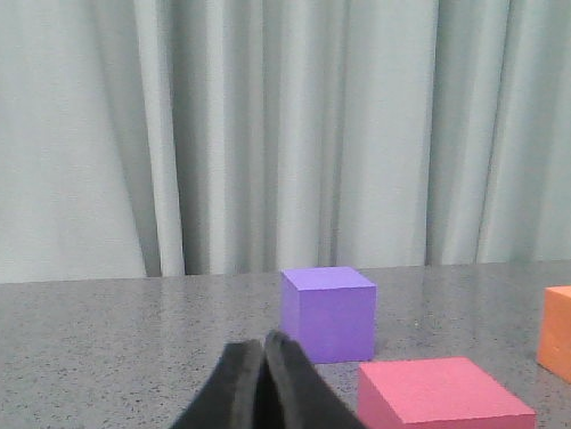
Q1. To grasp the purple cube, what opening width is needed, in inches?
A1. ~2.9 in

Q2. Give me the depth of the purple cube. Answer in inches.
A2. ~16.4 in

